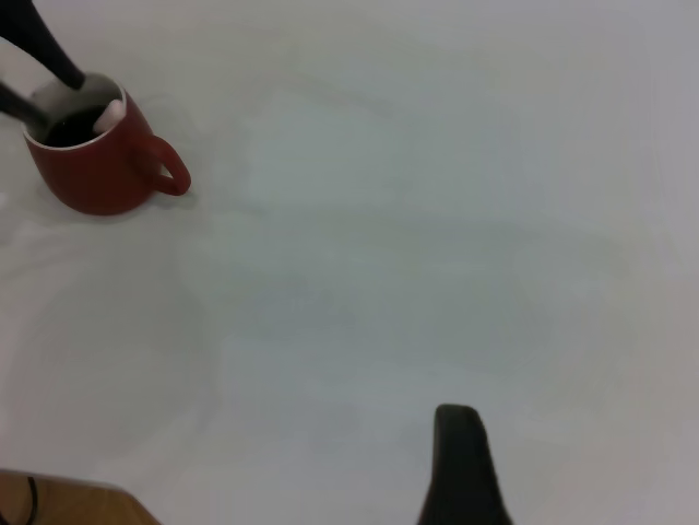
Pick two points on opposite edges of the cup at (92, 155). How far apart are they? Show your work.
Physical span ≈ 9.6 cm
Edges: (51, 190), (142, 115)
Apparent span = √((142 - 51)² + (190 - 115)²) = 118 px
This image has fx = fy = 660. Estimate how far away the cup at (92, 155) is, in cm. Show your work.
Distance = focal length · physical span / apparent span = 660 · 9.6 / 118 = 53.7 cm
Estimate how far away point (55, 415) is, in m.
0.490
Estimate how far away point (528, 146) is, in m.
0.620
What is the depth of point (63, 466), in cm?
47.2
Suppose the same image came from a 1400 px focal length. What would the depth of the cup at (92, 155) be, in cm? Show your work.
Distance = focal length · physical span / apparent span = 1400 · 9.6 / 118 = 113.9 cm
